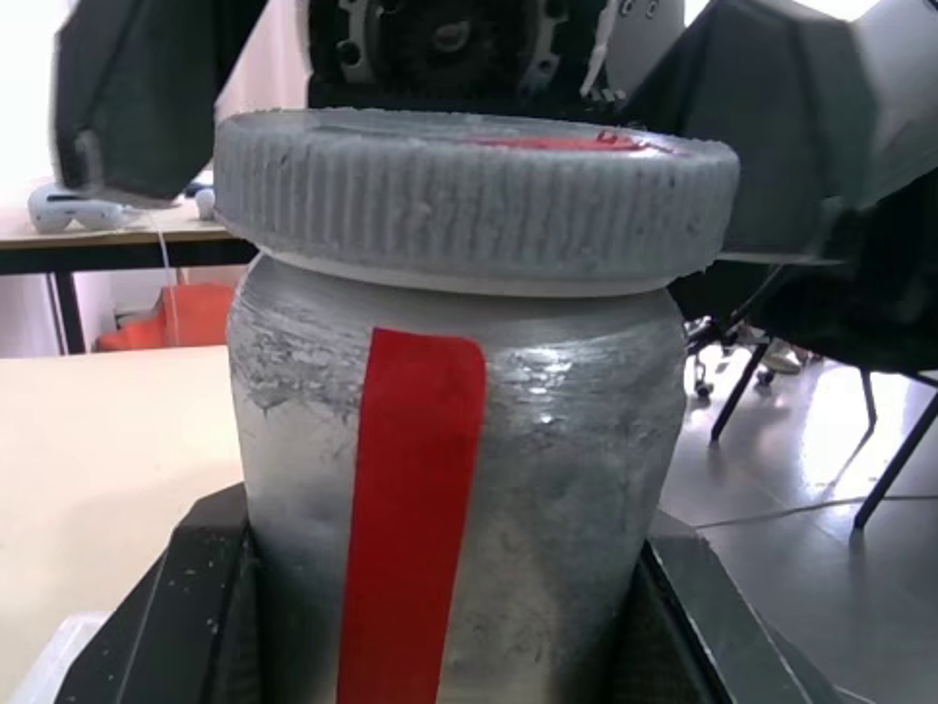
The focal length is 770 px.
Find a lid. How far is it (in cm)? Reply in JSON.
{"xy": [448, 202], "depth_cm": 5.6}
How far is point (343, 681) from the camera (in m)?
0.073
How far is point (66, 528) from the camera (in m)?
0.393
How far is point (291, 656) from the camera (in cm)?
7.7
